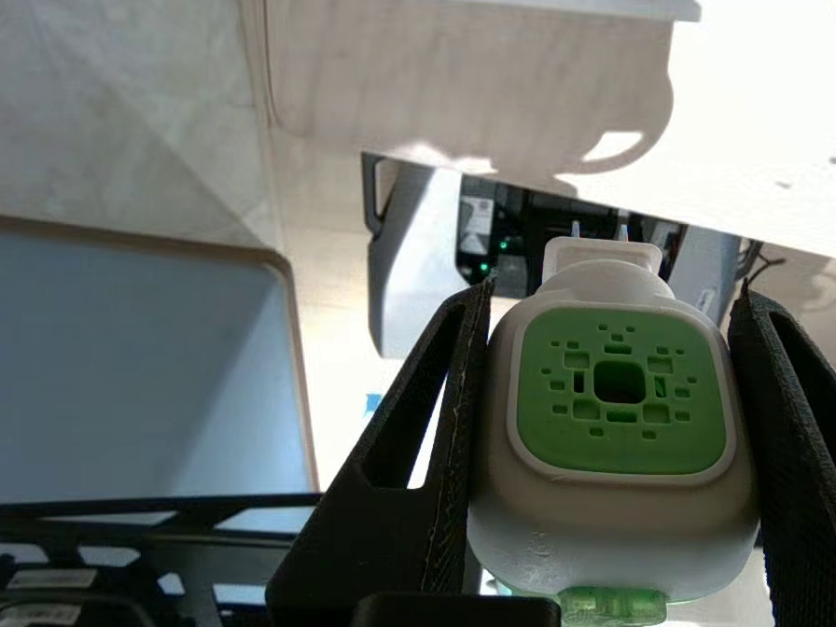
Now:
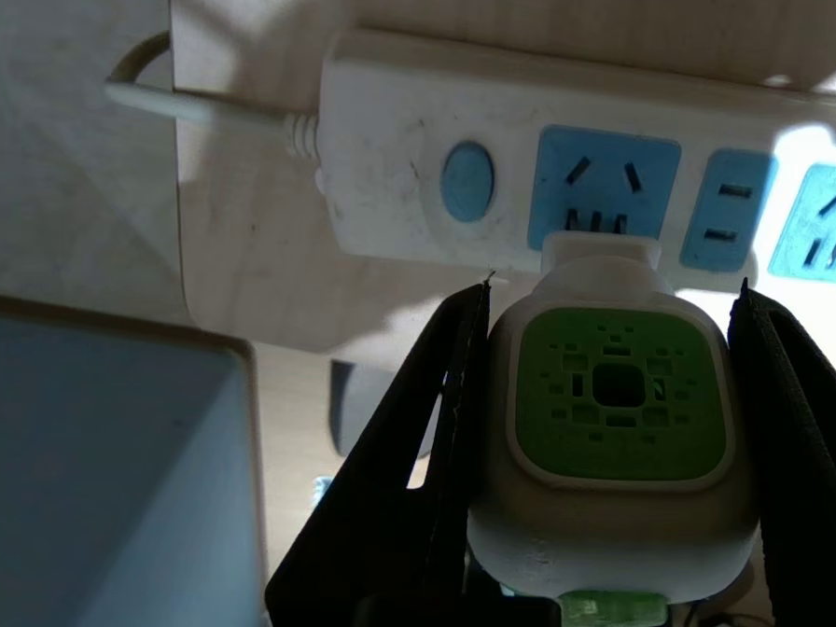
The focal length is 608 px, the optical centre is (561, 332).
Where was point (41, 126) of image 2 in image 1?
[68, 42]
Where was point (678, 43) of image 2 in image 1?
out of view
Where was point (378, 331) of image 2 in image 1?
[446, 117]
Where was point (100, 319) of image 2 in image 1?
[142, 240]
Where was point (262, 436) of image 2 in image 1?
[304, 351]
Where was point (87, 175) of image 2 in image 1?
[117, 92]
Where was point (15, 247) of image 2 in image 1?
[56, 170]
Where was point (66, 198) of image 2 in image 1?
[100, 117]
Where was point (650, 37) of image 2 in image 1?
out of view
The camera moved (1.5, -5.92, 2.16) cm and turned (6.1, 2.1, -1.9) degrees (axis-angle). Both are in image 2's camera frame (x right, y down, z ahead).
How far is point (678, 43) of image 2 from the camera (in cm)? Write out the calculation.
Same point in image 1: out of view, so can't triangulate
Depth ≈ 15.3 cm
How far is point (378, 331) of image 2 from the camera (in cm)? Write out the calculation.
Same point in image 1: (446, 117)
Lens distortion: small
Corrected for the turn = (446, 117) rotated by (-6.1, -2.1, 1.9) degrees = (433, 182)
Disparity in y = 182 − 331 = -149 px
Pixels from centre = 182 − 332 = -150 px
Depth = (focal length × move down − pixels from centre × move ahead) / disparity = (608 × (-5.92) − (-150) × 2.16) / (-149) = (-3599.36 − (-324)) / (-149) = -3275.36 / (-149) = 22.0 cm
